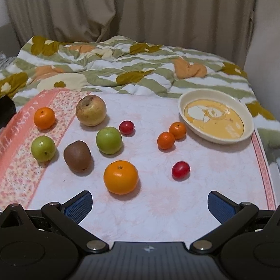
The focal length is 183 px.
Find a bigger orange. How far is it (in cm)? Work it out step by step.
Pixel: (121, 177)
Edge pixels: (104, 183), (138, 172)
Apparent size = sqrt((138 - 104)^2 + (183 - 172)^2) = 36 px
Actual size: about 5.7 cm
Depth = focal length * actual size / apparent size = 183 * 5.7 / 36 = 29.0 cm
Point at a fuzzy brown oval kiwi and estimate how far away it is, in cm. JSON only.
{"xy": [77, 156], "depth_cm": 31.2}
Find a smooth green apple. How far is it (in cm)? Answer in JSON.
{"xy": [43, 148], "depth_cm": 31.5}
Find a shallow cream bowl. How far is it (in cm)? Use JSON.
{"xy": [246, 116], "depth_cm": 42.6}
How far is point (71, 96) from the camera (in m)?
0.490
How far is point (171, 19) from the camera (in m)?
1.175
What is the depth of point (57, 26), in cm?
112.0
